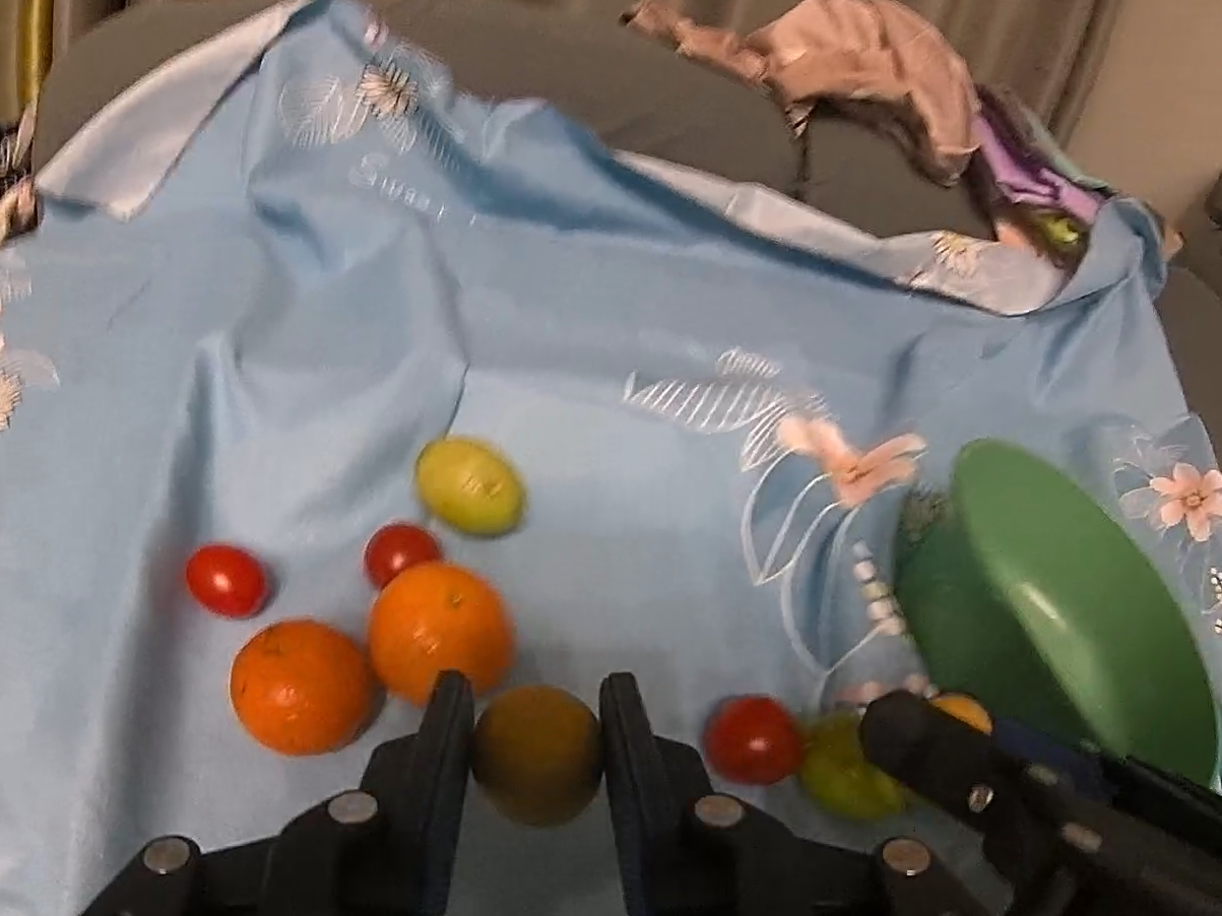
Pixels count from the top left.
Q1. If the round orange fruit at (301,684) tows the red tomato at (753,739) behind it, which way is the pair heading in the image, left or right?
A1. left

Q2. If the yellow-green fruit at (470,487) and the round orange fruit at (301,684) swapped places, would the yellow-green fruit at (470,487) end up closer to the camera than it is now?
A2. yes

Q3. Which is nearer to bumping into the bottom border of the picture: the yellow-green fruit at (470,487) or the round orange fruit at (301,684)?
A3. the round orange fruit

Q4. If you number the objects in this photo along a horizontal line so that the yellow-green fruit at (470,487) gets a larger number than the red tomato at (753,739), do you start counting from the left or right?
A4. right

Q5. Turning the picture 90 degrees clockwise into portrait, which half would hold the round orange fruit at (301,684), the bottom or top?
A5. top

